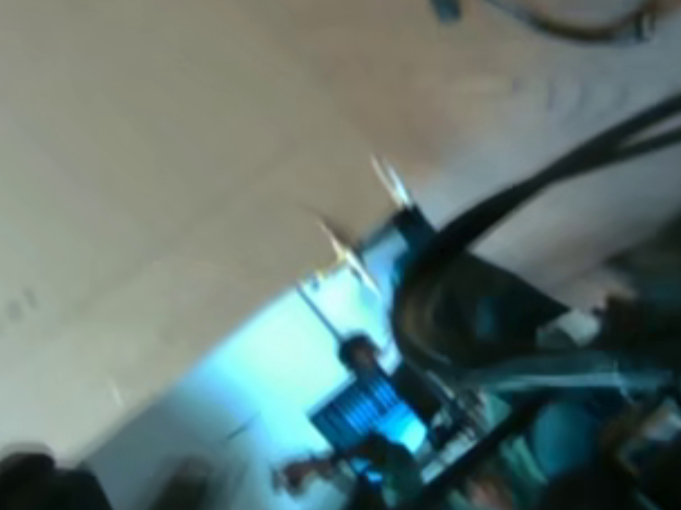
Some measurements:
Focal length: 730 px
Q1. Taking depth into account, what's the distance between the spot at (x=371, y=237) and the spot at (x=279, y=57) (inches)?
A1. That's roughly 10.3 inches.

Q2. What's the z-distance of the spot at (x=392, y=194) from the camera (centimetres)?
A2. Around 95.0 centimetres.

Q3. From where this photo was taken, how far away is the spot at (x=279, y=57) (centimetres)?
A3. 86.3 centimetres from the camera.

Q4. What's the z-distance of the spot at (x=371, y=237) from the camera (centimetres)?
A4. Maybe 96.4 centimetres.

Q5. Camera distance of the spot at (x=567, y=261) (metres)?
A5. 0.567 metres, roughly.

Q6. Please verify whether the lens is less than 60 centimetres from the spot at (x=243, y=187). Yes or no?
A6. No.

